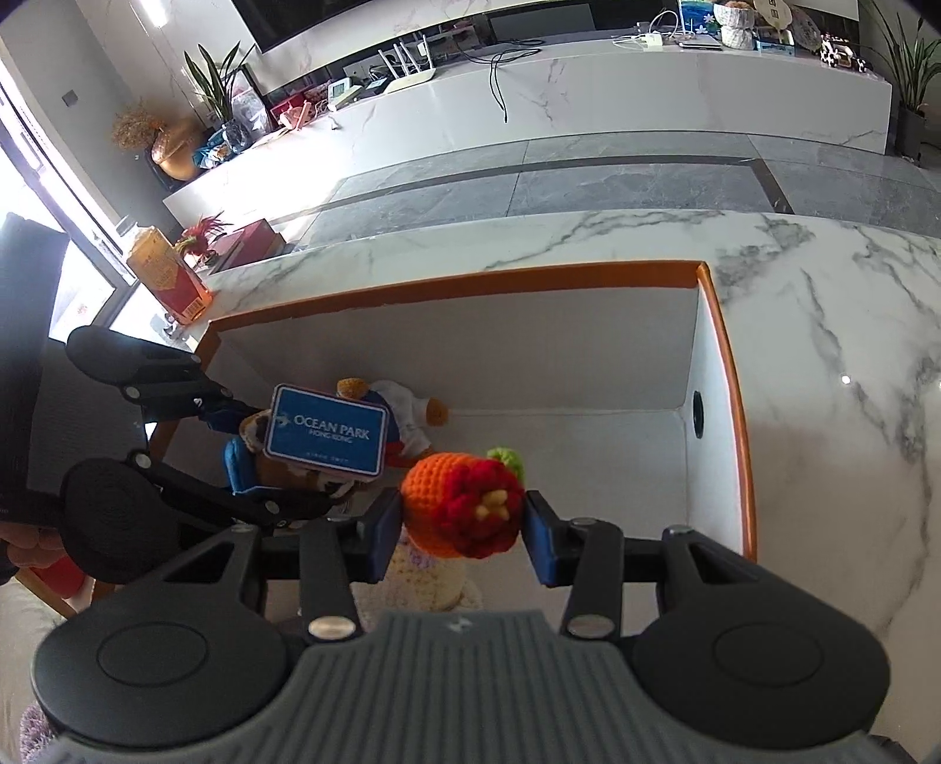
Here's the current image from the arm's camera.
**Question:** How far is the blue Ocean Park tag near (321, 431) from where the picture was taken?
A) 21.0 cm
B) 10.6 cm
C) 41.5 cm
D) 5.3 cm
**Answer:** A) 21.0 cm

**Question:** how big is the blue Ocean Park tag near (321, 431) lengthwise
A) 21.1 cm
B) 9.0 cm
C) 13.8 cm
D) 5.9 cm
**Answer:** D) 5.9 cm

